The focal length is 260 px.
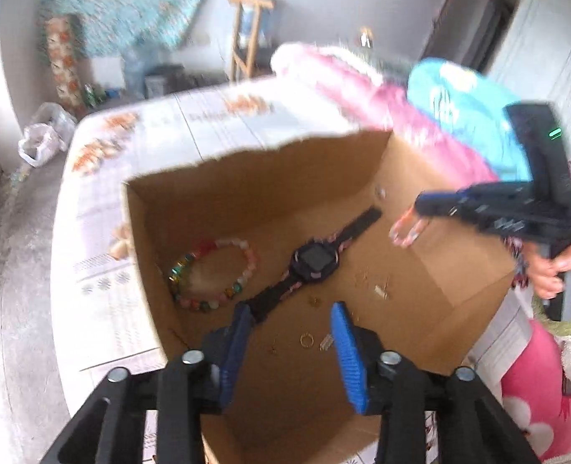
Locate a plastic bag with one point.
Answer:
[44, 134]

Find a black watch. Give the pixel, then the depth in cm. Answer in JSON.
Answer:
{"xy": [315, 261], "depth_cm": 26.3}

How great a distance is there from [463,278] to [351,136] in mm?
210

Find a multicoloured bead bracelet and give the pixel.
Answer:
(212, 276)

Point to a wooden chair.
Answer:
[250,30]

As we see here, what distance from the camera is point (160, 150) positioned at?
1.191 feet

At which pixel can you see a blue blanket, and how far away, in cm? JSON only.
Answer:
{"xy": [467, 109], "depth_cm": 52.7}

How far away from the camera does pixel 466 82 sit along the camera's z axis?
566mm

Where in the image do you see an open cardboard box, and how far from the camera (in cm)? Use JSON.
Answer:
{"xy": [171, 201], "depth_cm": 20.1}

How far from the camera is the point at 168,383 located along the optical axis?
0.059 m

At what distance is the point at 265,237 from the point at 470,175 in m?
0.456

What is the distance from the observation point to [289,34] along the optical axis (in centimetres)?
162.8

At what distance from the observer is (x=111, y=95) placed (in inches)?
53.67

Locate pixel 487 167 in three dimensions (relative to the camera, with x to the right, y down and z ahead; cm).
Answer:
(52.3, -17.7, 49.9)

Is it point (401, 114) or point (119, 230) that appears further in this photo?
point (401, 114)

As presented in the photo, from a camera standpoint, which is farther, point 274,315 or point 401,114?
point 401,114

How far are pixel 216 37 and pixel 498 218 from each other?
2.054m

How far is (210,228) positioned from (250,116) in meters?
0.304

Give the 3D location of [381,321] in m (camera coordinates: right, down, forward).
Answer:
(0.102, 0.095, 0.247)

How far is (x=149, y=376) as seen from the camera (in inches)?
2.68

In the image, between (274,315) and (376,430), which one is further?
(274,315)

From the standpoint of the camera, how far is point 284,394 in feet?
0.631

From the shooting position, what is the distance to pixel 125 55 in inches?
44.53
